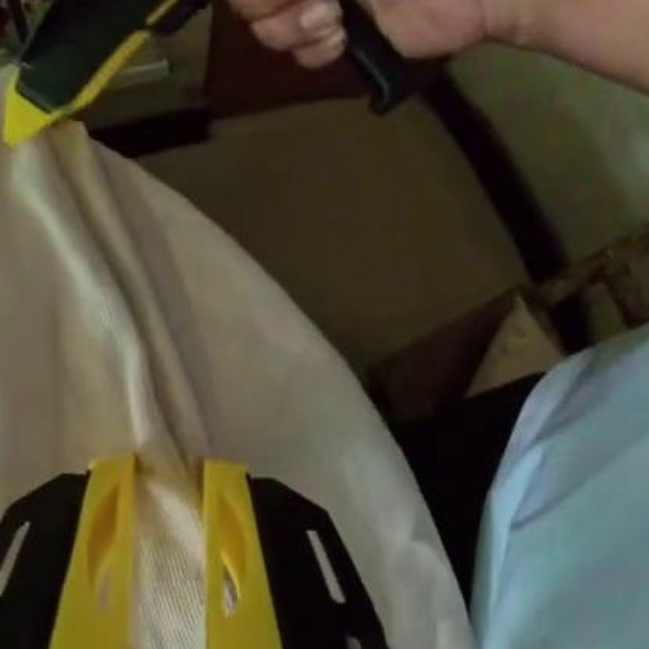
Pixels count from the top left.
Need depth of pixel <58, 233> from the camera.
About 5.2 inches
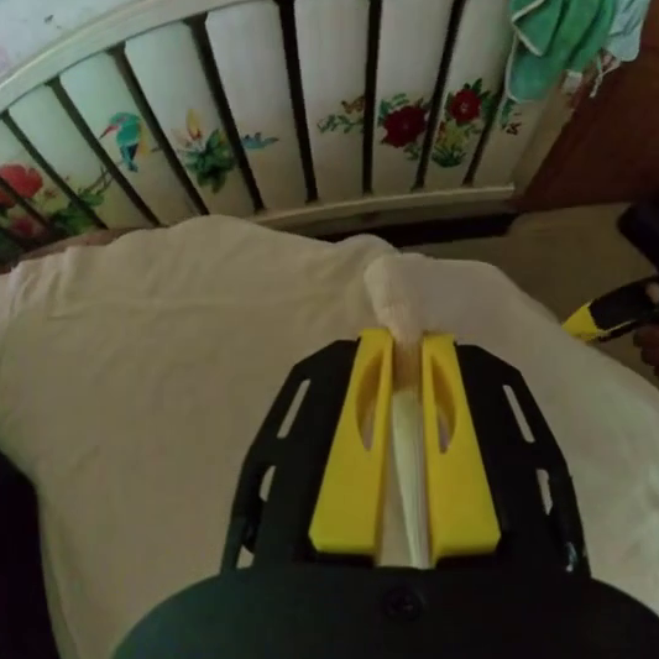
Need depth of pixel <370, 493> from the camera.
About 2.7 inches
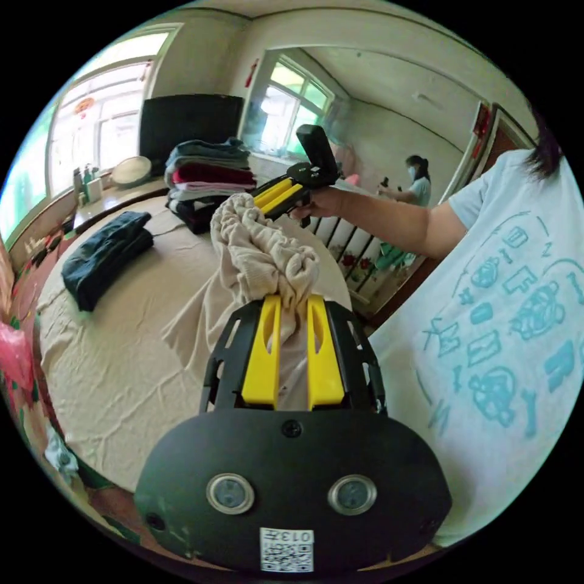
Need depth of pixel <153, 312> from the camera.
About 13.2 inches
